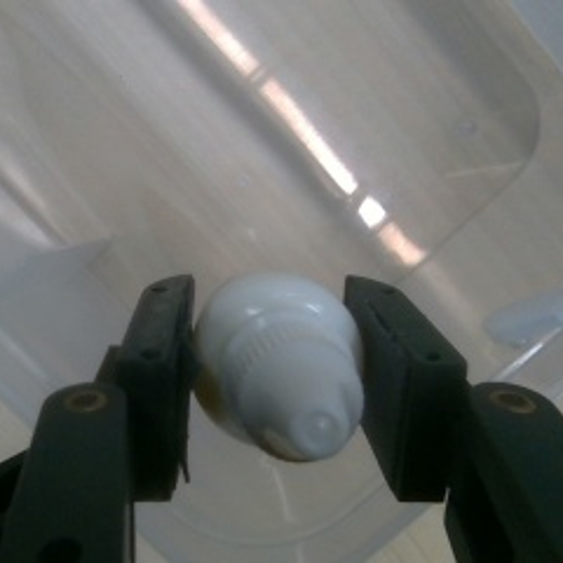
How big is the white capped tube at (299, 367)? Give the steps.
Physical span ≈ 2.7 cm
Endpoints: (200, 367), (360, 367)
Apparent span = 360 - 200 = 160 px
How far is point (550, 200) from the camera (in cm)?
20.4
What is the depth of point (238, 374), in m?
0.079
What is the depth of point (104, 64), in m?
0.194
